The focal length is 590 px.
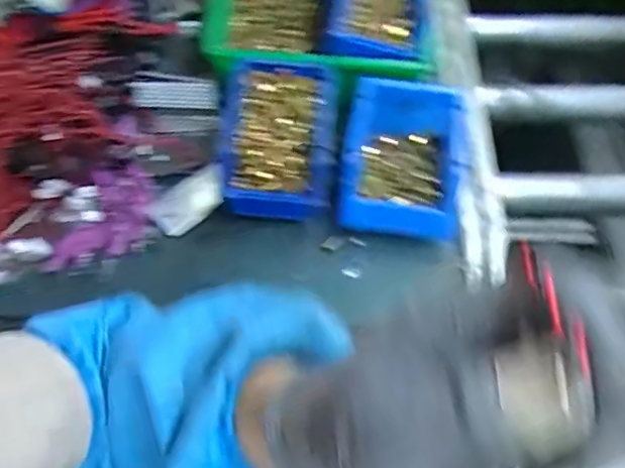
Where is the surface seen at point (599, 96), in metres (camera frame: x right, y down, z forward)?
(0.376, -0.181, 0.770)

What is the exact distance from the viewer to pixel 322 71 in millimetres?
616

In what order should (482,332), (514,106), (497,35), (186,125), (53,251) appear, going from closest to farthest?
(482,332)
(53,251)
(186,125)
(514,106)
(497,35)

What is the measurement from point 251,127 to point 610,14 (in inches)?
24.33

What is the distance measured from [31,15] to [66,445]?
0.607 m

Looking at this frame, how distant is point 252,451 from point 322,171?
327mm

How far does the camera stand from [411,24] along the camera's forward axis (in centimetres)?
65.9

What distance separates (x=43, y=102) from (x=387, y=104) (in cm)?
33.2

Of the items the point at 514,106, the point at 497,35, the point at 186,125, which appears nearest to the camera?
the point at 186,125

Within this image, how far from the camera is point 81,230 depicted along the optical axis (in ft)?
1.849

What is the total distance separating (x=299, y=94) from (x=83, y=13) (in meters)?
0.304

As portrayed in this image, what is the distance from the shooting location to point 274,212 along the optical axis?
1.870 ft

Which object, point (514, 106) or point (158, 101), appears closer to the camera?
point (158, 101)

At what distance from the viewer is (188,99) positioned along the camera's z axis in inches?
25.82

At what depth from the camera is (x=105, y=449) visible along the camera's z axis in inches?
12.14

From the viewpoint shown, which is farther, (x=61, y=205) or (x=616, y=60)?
(x=616, y=60)

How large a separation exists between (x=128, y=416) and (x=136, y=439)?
0.56 inches

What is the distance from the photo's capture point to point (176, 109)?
0.649 metres

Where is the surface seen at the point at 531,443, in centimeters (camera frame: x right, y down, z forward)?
(6.2, 5.9, 16.6)

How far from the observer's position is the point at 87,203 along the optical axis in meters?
0.579

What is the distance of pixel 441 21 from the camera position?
785 millimetres

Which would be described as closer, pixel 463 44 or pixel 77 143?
pixel 77 143

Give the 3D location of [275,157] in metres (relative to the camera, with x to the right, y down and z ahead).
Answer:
(-0.036, -0.073, 0.565)
